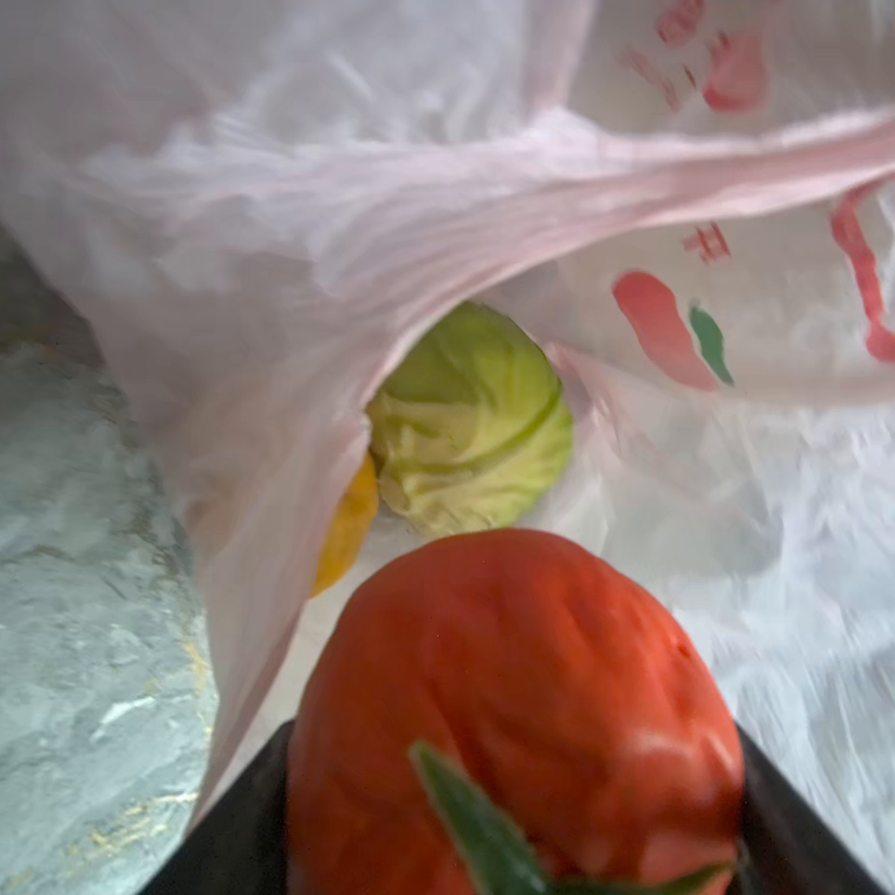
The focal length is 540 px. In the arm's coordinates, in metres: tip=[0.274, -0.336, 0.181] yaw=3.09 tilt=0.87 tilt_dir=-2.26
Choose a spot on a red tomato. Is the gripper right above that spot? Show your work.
Red tomato: at (508, 702)
Spot straight below the gripper: (509, 756)
Gap right in the image: about -0.017 m
Gap up in the image: about 0.015 m
Image right, in the arm's axes = (cos(yaw), sin(yaw)) = (cos(3.09), sin(3.09)) = (-0.999, 0.052)
Image up, in the arm's axes = (-sin(yaw), cos(yaw)) = (-0.052, -0.999)
Move = gap right * image right + gap up * image up = -0.017 * (-0.999, 0.052) + 0.015 * (-0.052, -0.999) = (0.016, -0.016) m
New position = tip + move = (0.274, -0.336) + (0.016, -0.016) = (0.290, -0.352) m
Length of the move = sqrt(0.016^2 + (-0.016)^2) = 0.023 m
Lined up (within 0.02 m)? 0.023 >= 0.02, so no
